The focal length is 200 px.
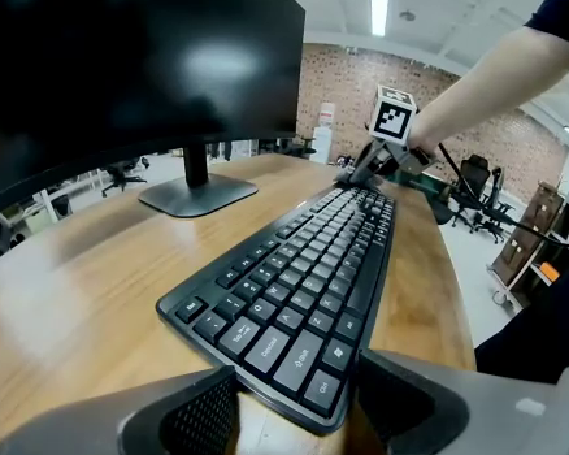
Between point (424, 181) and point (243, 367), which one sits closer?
point (243, 367)

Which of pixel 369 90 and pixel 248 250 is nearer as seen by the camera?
pixel 248 250

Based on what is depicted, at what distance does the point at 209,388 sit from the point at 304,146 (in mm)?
3519

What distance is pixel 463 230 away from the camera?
2535 mm

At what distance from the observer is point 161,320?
115 mm

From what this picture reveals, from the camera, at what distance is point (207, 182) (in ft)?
1.249

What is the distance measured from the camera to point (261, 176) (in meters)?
0.495

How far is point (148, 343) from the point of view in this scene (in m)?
0.111

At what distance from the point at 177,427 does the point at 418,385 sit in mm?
99

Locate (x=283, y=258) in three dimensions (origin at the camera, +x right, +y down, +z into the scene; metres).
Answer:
(-0.001, 0.028, 0.177)

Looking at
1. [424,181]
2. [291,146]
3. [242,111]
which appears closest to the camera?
[242,111]

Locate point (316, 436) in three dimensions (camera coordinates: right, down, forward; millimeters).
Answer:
(16, 114, 71)

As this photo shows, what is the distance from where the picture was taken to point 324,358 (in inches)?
3.84

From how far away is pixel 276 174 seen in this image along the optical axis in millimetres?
517

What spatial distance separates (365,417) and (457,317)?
0.151 meters

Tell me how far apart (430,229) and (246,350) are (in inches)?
15.46

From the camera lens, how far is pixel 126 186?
104.69 inches

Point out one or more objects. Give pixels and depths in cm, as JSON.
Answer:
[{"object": "keyboard", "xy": [292, 325], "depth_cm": 11.5}]
